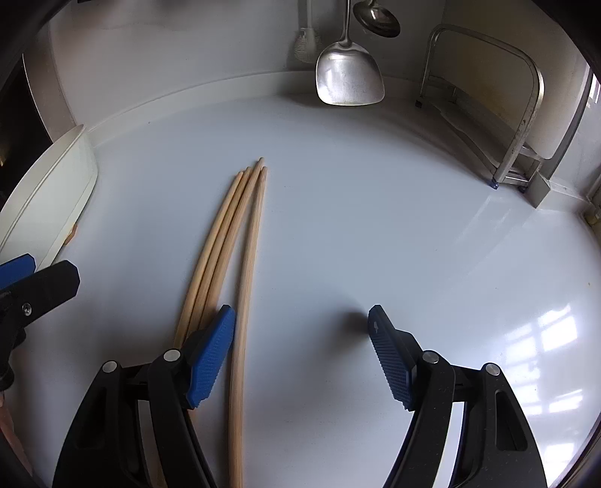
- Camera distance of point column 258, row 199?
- Point column 258, row 199 has a depth from the camera of 0.17 m.
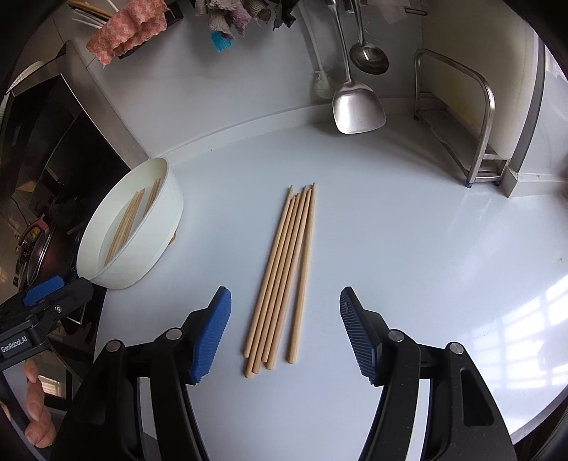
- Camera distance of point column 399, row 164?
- Point column 399, row 164 has a depth from the camera of 0.29 m.
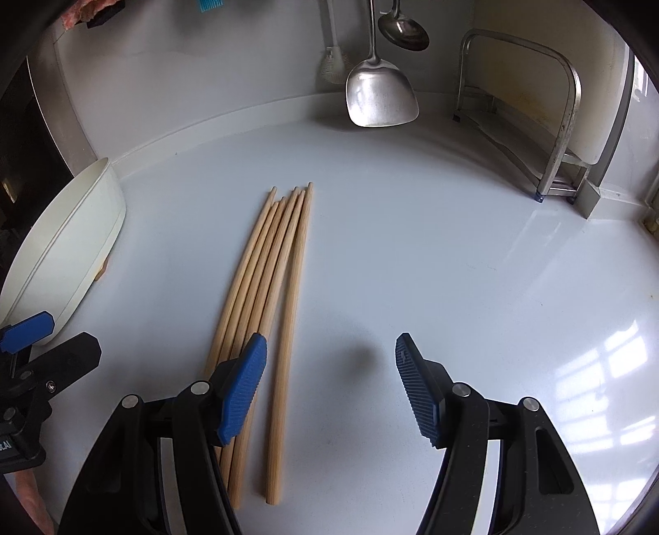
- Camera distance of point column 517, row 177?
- Point column 517, row 177 has a depth from the camera of 0.22 m.
